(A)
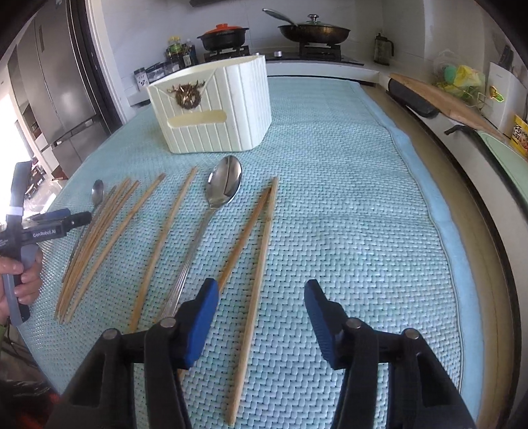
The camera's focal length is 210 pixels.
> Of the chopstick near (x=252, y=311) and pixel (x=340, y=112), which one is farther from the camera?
pixel (x=340, y=112)
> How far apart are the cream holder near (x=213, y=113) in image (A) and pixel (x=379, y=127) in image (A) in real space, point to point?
~27.5 centimetres
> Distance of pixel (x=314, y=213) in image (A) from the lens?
~19.9 centimetres
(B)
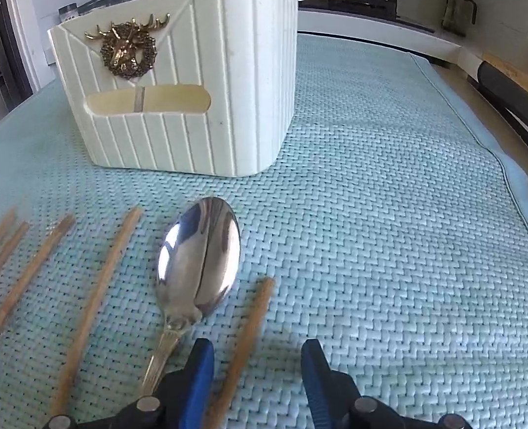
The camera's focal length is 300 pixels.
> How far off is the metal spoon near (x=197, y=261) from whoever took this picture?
~13.2 centimetres
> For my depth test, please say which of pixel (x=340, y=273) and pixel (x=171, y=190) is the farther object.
pixel (x=171, y=190)
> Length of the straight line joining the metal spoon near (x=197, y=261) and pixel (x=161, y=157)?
~10.0 centimetres
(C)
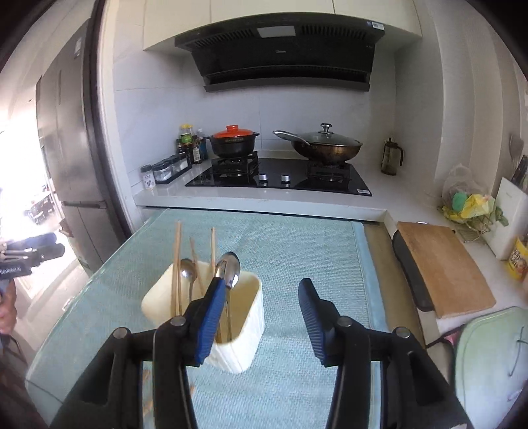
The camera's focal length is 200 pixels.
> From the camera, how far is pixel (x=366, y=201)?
~62.8 centimetres
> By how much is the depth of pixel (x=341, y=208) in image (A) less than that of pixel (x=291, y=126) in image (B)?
5.4 centimetres
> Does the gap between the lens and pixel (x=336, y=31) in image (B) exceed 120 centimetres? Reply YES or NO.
NO
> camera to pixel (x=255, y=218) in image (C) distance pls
~66.4 centimetres
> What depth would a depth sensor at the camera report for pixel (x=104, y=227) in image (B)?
~17.1 centimetres
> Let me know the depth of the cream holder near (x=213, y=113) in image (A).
~24.0 centimetres
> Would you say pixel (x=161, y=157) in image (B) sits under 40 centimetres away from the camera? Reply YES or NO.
YES
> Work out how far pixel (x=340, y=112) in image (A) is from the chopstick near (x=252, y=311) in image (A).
~39.1 centimetres
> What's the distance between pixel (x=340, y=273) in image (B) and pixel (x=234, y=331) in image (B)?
~6.1 centimetres
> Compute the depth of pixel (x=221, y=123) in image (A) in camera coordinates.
~25.0 centimetres
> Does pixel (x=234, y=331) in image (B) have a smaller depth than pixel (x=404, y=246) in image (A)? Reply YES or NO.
YES
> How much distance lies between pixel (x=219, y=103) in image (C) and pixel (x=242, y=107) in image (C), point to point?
~14.5 centimetres
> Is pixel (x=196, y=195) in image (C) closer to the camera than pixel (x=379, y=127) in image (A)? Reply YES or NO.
NO
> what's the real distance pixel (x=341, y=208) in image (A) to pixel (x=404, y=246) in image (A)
~7.5 centimetres
